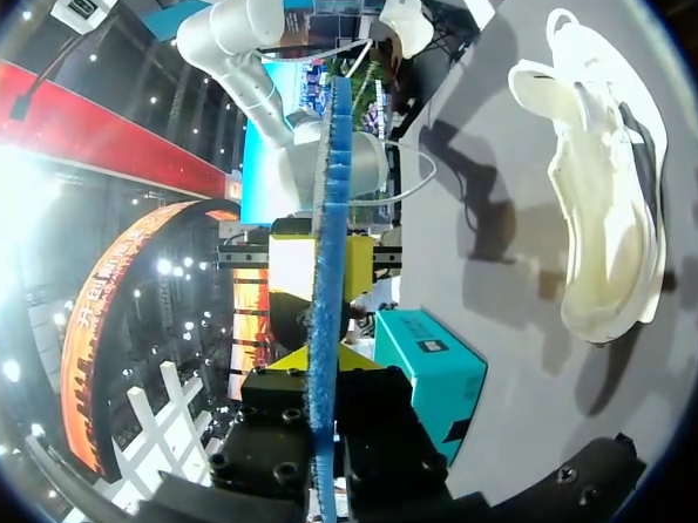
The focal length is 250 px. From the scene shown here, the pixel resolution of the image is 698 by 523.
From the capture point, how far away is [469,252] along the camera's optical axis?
457 millimetres

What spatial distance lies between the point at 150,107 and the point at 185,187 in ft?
7.124

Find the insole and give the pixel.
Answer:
(329, 244)

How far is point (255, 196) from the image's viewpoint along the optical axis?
89.38 inches

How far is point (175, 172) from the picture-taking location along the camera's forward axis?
13.809 ft

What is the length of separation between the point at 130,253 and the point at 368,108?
4.710 meters

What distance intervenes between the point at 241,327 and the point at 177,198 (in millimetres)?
4065

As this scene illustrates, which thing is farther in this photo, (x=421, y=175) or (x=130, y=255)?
(x=130, y=255)

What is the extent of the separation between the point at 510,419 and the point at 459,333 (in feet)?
0.776

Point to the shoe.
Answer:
[604, 209]

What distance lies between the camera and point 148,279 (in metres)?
4.017

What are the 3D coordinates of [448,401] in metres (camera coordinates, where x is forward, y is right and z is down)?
(0.361, 0.177, 0.246)

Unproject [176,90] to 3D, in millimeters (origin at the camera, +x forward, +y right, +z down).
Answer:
(3759, -4057, -4054)

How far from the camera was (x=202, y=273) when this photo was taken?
19.275 ft

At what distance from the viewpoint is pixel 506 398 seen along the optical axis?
0.955 feet

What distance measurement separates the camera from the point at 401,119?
10.208ft

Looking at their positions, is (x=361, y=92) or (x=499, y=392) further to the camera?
(x=361, y=92)

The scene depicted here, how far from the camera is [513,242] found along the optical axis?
32.0cm

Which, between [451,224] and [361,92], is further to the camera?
[361,92]
